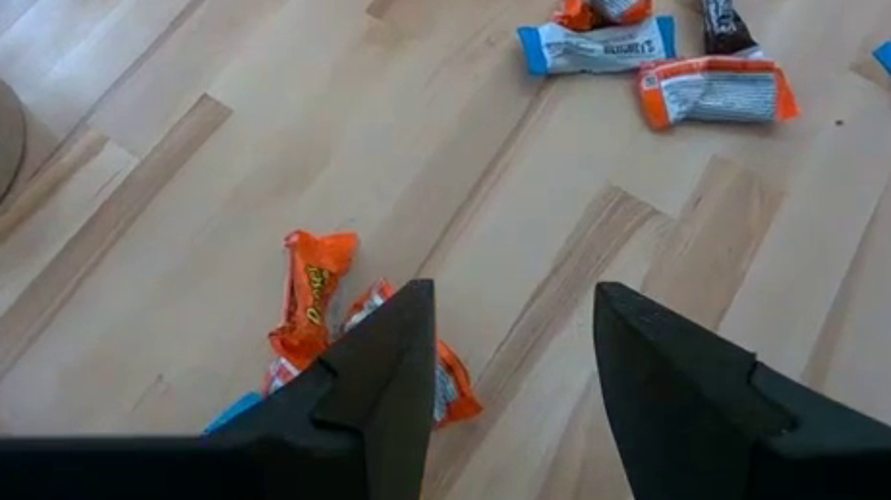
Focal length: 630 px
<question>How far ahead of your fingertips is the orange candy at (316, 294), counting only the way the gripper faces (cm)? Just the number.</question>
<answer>16.4</answer>
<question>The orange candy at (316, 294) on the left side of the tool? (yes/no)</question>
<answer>Yes</answer>
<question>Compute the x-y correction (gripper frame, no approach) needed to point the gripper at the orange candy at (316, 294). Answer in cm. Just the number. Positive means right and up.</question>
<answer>(-7.8, -8.7)</answer>
